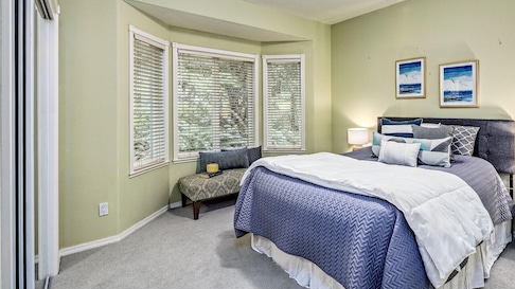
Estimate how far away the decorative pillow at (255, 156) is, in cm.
435.5
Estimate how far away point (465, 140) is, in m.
3.027
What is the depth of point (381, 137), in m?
3.168
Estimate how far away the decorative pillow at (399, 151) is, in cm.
271.5
